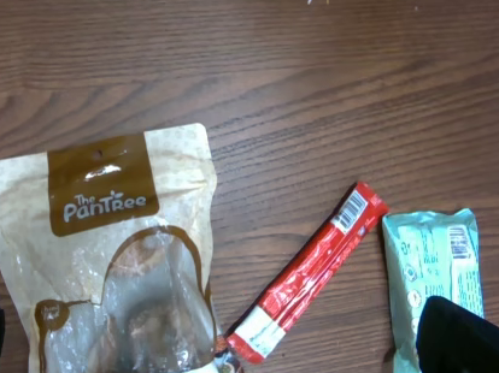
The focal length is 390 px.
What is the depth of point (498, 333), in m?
0.07
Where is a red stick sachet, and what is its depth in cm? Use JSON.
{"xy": [293, 289], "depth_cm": 28.7}
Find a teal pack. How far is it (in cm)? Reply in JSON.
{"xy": [433, 240], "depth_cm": 29.6}
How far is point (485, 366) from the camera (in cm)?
7.1
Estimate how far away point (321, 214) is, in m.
0.30
